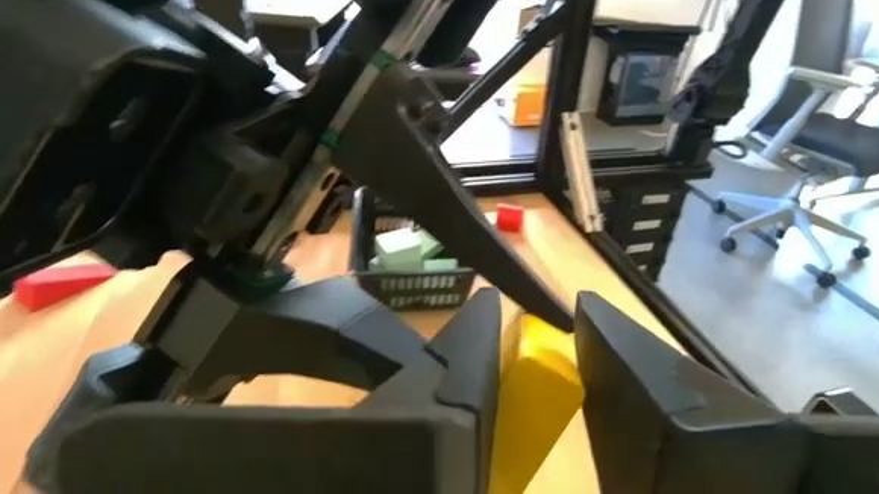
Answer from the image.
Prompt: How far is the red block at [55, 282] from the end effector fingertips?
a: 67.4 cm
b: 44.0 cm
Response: b

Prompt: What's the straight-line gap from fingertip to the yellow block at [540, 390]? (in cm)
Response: 2.0 cm

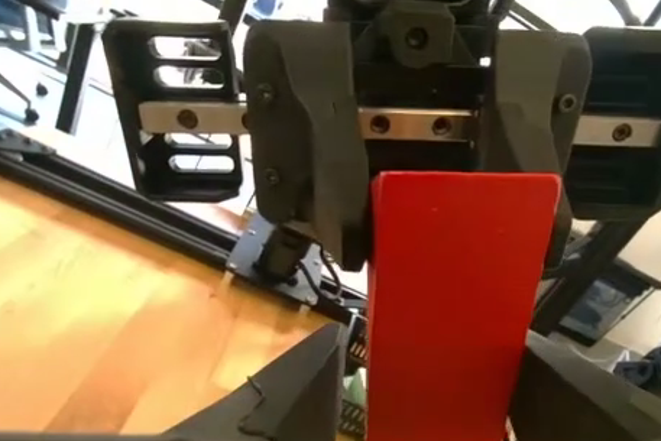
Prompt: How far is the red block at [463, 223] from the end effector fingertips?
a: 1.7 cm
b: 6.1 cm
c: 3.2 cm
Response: c

